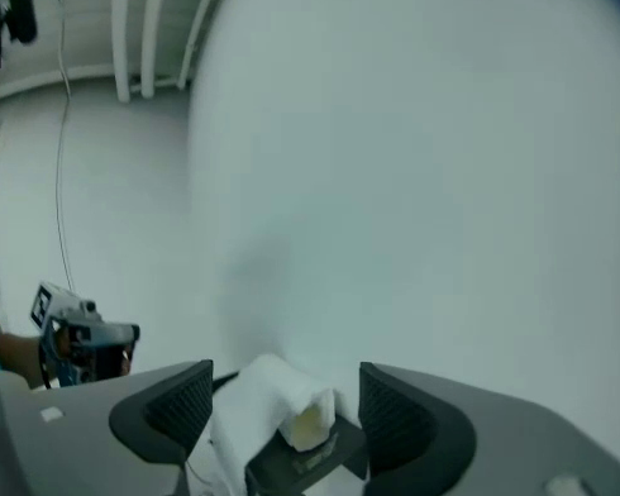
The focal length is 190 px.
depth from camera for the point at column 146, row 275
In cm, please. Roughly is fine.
That's 85 centimeters.

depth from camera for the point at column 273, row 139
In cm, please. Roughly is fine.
That's 23 centimeters.

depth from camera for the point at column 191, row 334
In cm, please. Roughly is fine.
That's 93 centimeters.

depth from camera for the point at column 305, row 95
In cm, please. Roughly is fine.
That's 18 centimeters.

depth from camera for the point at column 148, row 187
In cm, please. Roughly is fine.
That's 92 centimeters.

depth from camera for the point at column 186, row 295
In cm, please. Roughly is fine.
That's 97 centimeters.

